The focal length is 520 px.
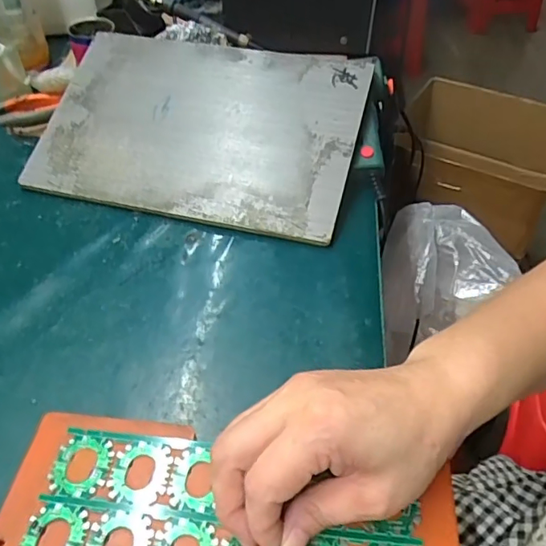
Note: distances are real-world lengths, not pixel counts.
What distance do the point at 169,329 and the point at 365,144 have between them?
0.824ft

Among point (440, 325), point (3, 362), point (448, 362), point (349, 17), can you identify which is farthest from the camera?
point (440, 325)

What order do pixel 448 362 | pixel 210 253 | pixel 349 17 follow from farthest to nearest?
pixel 349 17 > pixel 210 253 > pixel 448 362

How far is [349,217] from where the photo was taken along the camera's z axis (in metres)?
0.453

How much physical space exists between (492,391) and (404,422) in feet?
0.196

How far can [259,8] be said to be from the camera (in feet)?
2.221

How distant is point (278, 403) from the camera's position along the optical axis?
250 mm

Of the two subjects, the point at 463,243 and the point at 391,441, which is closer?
the point at 391,441

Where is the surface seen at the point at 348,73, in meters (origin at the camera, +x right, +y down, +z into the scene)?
(0.074, -0.194, 0.504)

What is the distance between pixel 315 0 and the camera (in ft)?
2.155

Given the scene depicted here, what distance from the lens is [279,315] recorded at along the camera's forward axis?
0.388 metres

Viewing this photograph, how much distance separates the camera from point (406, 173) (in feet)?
3.796

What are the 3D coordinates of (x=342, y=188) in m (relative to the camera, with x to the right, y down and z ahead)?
(0.061, -0.074, 0.453)

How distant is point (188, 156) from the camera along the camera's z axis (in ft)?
1.593

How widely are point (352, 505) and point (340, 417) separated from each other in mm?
48

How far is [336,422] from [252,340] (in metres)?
0.155

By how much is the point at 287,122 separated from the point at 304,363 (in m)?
0.236

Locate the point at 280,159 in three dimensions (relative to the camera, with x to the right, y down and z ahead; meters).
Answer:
(0.007, -0.103, 0.469)

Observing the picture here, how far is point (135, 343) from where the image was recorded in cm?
36.9

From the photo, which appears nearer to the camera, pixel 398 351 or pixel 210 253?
pixel 210 253

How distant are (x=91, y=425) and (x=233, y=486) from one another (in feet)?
0.376

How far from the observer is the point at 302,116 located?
485 mm

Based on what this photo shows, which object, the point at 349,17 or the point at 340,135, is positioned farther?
the point at 349,17
